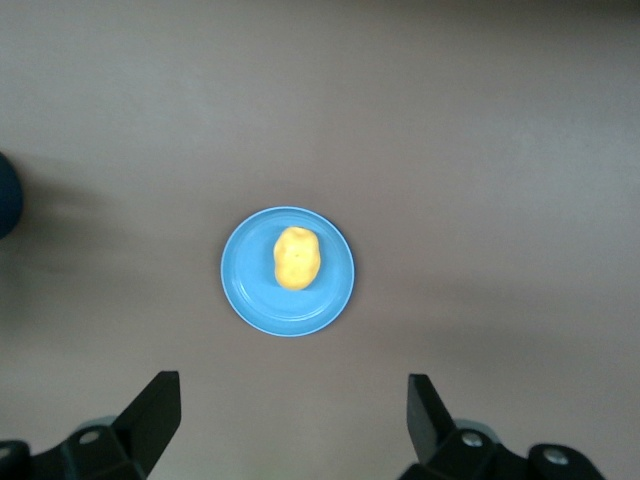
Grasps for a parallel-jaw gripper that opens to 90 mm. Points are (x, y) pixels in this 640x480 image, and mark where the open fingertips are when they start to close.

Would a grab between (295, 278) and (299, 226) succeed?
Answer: No

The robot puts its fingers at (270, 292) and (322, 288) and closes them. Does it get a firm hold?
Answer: No

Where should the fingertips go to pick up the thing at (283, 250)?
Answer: [[268, 257], [326, 257]]

